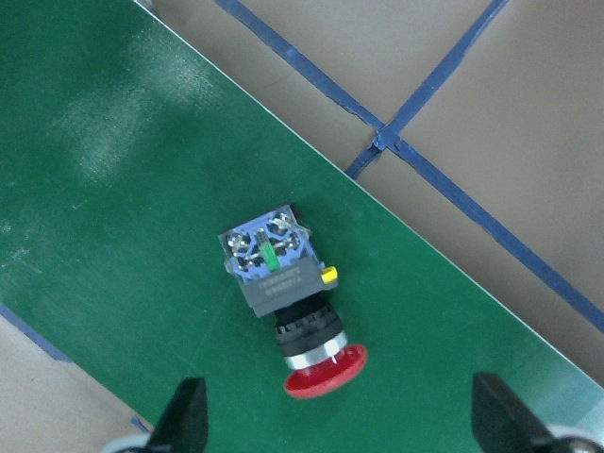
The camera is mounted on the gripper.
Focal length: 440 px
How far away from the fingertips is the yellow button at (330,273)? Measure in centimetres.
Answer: About 5.0 cm
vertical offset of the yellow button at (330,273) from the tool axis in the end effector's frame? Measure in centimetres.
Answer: Up 3.3 cm
